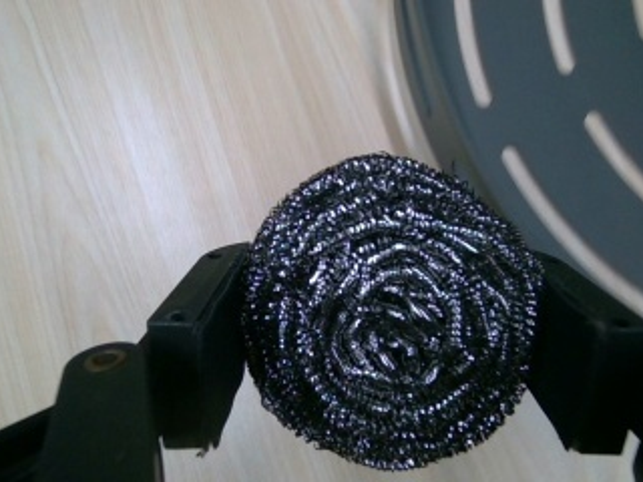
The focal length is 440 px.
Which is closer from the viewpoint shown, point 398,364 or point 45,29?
point 398,364

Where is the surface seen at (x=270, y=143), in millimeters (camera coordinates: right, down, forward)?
(-23, -43, 195)

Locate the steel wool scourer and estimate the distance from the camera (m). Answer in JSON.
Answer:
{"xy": [390, 324], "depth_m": 0.073}

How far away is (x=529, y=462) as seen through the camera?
182mm

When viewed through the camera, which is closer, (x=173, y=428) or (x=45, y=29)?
(x=173, y=428)

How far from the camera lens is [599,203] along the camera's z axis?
18.7 cm

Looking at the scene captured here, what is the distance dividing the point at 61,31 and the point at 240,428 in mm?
196

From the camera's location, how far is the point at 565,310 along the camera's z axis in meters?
0.073

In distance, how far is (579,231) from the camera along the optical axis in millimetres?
187

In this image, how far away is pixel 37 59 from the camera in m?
0.201

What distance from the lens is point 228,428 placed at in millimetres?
189

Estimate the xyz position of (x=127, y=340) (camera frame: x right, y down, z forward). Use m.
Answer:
(-0.084, 0.043, 0.192)

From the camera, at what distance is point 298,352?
75mm

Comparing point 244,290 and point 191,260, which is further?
point 191,260

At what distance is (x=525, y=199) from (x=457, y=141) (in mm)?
39

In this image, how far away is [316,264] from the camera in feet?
0.244

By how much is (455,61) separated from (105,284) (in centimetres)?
18.3
